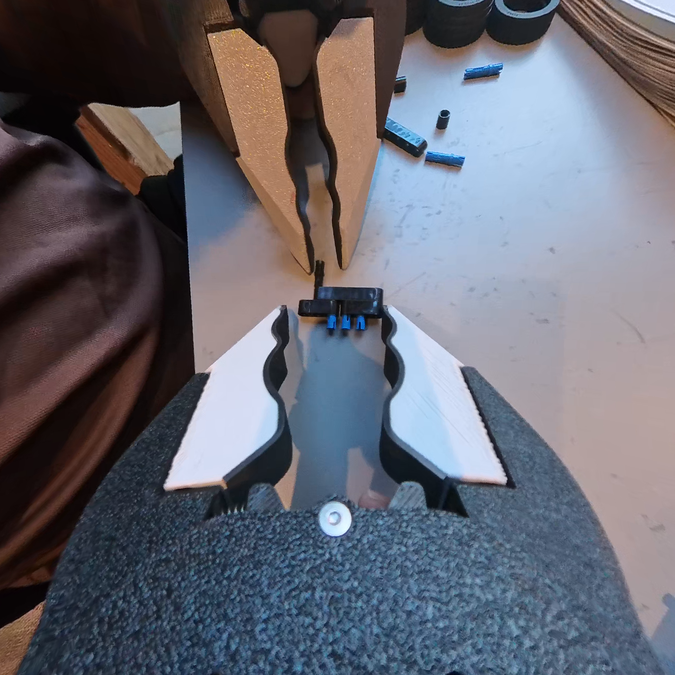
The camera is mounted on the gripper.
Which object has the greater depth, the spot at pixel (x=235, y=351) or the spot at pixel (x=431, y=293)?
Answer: the spot at pixel (x=431, y=293)
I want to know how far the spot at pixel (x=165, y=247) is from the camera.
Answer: about 251 mm
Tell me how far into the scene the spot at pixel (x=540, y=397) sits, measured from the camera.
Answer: about 138 mm
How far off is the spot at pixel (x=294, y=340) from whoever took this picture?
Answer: about 162 mm
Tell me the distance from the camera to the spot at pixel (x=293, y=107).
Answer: about 163 mm
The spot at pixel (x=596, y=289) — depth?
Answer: about 149 mm
